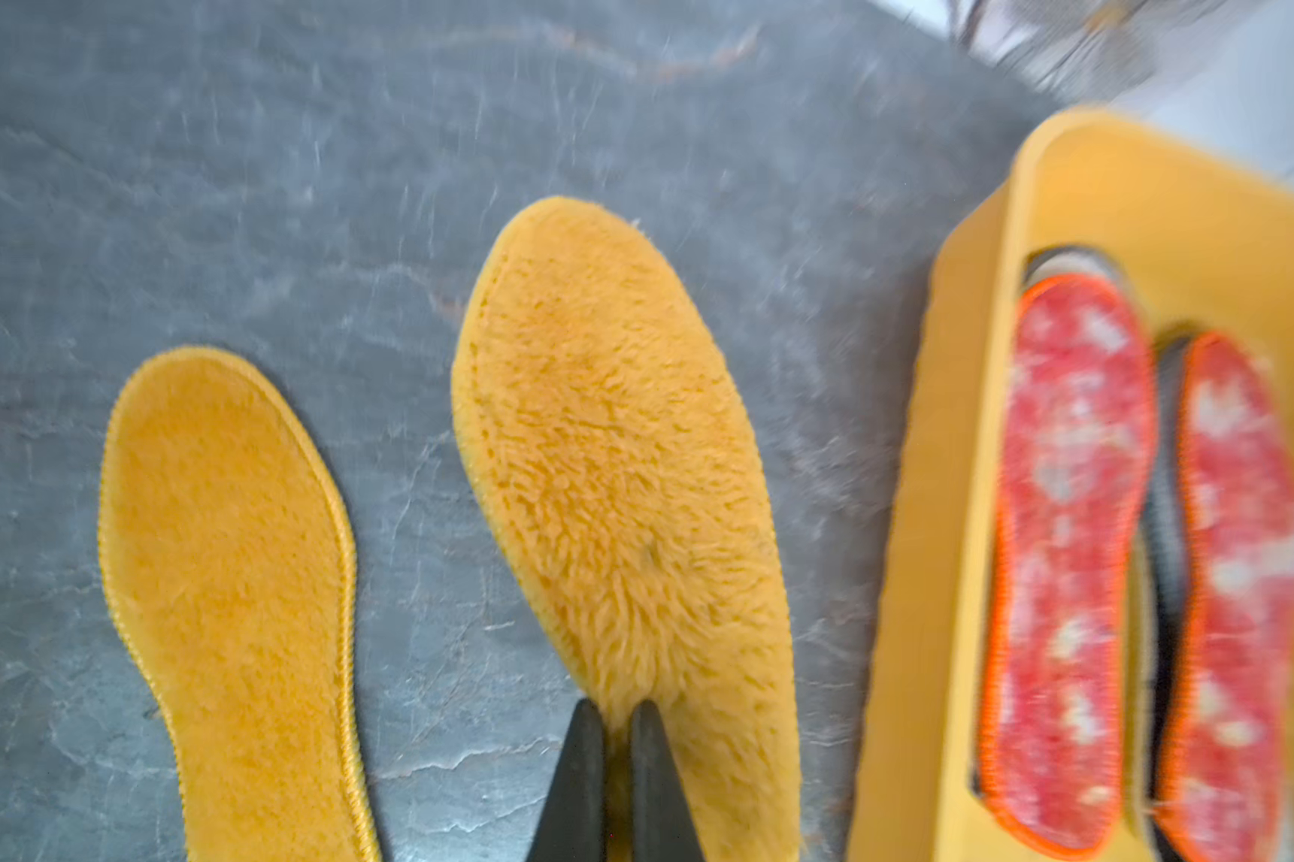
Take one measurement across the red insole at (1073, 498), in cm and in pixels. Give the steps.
Actual size: about 22.5 cm
Endpoints: (1043, 851), (1093, 275)
Apparent size = sqrt((1093 - 1043)^2 + (851 - 275)^2) = 578 px
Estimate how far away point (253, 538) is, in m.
0.182
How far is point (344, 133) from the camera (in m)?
0.217
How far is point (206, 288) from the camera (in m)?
0.197
